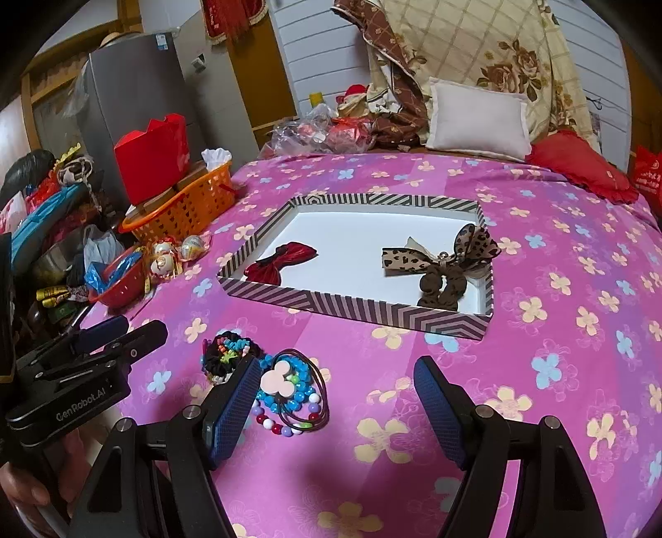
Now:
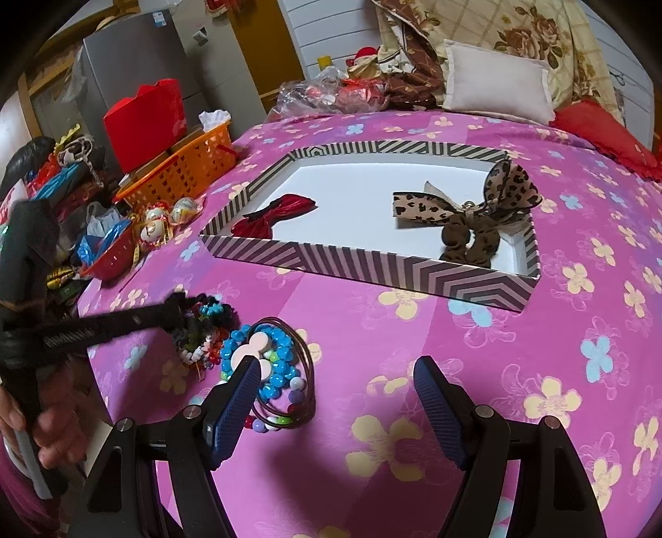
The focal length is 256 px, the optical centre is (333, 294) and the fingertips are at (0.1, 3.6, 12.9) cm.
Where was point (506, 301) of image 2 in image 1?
[468, 333]
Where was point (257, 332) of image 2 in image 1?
[279, 360]
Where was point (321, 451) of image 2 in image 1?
[336, 446]
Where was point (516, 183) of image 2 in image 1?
[480, 240]
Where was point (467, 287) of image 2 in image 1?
[438, 323]
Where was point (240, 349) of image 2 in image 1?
[266, 374]
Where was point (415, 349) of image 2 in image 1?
[400, 370]
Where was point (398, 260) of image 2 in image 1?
[387, 306]
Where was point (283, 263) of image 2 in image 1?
[294, 305]
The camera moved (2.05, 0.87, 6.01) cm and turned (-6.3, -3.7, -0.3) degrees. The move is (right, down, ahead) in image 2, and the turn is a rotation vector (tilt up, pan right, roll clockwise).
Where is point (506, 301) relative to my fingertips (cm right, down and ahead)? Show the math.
Match in image 1: (468, 333)
Lens distortion: too large to triangulate
Estimated depth ≈ 14.6 cm
Right of the camera ≈ 11.9 cm
Down from the camera ≈ 0.5 cm
Offset = (right, down, depth) - fingertips = (11.9, 0.5, 14.6) - (0.1, 3.6, 12.9) = (11.8, -3.1, 1.7) cm
Is that point where the fingertips would close? no
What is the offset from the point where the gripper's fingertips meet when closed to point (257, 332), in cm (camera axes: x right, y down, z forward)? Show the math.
Match in image 1: (279, 360)
Lens distortion: small
Without the rotation = (279, 360) rotated by (6.3, 3.7, 0.3) degrees = (297, 330)
Parallax in x = 297 - 257 = 40 px
Pixels from centre = 297 - 333 = -36 px
Depth = (focal length * move right - pixels from centre * move ahead) / parallax = (256 * 2.05 - (-36) * 6.01) / 40 = (524.8 - (-216.36)) / 40 = 741.16 / 40 = 18.5 cm
Right of the camera ≈ -5.7 cm
Down from the camera ≈ 2.9 cm
Offset = (right, down, depth) - fingertips = (-5.7, 2.9, 18.5) - (0.1, 3.6, 12.9) = (-5.8, -0.7, 5.6) cm
Is that point where the fingertips would close? no
